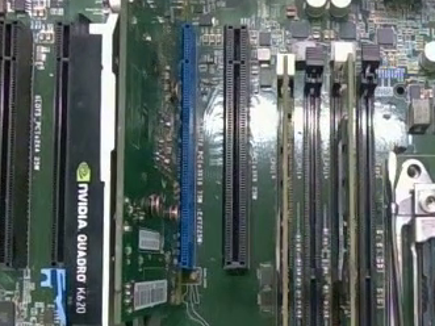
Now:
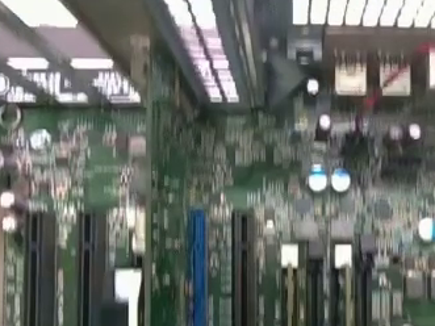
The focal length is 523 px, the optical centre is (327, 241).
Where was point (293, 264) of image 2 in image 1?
[290, 74]
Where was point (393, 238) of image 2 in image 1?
[398, 65]
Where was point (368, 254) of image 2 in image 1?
[371, 66]
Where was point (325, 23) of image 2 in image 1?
out of view
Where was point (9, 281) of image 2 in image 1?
out of view
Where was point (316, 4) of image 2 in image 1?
out of view
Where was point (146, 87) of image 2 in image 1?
out of view
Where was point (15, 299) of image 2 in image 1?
out of view
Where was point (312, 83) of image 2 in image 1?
out of view
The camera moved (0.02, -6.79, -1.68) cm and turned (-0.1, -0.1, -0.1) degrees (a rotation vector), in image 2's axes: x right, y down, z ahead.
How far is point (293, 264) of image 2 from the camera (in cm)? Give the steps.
Same point in image 1: (290, 74)
Lens distortion: small
Corrected for the turn = (290, 74) rotated by (0.1, 0.1, 0.1) degrees = (291, 73)
Parallax in y = 73 - 264 = -191 px
Pixels from centre = 73 - 241 = -168 px
Depth = (focal length · move down - pixels from centre · move ahead) / parallax = (523 · (-6.79) - (-168) · (-1.68)) / (-191) = (-3551.17 - 282.24) / (-191) = -3833.41 / (-191) = 20.1 cm
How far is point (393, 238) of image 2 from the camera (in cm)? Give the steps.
Same point in image 1: (398, 65)
Lens distortion: small
Corrected for the turn = (398, 65) rotated by (0.1, 0.1, 0.1) degrees = (399, 64)
Parallax in y = 64 - 238 = -174 px
Pixels from centre = 64 - 241 = -177 px
Depth = (focal length · move down - pixels from centre · move ahead) / parallax = (523 · (-6.79) - (-177) · (-1.68)) / (-174) = (-3551.17 - 297.36) / (-174) = -3848.53 / (-174) = 22.1 cm
